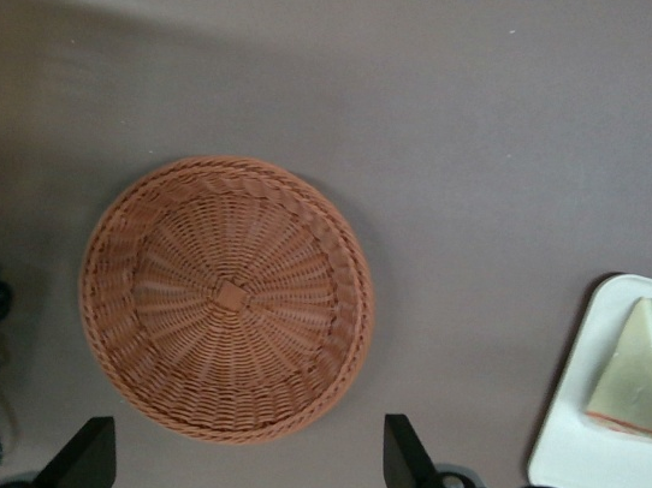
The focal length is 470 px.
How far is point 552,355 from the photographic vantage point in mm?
510

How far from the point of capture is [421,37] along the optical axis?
18.15 inches

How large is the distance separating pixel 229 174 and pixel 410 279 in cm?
21.8

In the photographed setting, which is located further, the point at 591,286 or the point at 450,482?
the point at 591,286

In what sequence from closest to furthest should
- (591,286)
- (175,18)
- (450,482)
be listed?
(450,482)
(175,18)
(591,286)

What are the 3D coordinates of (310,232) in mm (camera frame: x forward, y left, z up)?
(477, 16, 12)

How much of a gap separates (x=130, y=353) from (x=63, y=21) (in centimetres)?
35.5

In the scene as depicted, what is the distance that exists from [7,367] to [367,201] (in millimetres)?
458

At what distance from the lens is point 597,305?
0.496 metres

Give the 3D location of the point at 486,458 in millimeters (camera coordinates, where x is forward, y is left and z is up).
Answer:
(532, -181, -242)

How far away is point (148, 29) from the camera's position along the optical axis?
469 mm

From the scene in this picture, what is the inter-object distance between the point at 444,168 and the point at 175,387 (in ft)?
1.216

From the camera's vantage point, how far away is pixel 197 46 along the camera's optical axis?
0.470 m

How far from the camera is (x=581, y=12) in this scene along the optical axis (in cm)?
45.2

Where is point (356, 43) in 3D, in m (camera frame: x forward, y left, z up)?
(0.464, -0.031, 0.201)

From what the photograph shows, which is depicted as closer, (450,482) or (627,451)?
(450,482)

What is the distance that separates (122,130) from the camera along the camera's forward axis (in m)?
0.486

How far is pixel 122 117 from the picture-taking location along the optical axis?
19.06 inches

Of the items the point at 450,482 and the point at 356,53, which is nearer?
the point at 450,482

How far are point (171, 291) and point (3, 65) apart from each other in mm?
298

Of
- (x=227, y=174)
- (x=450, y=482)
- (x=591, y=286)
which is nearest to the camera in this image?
(x=450, y=482)

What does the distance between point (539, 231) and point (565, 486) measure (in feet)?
0.958

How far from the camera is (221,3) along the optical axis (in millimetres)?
462
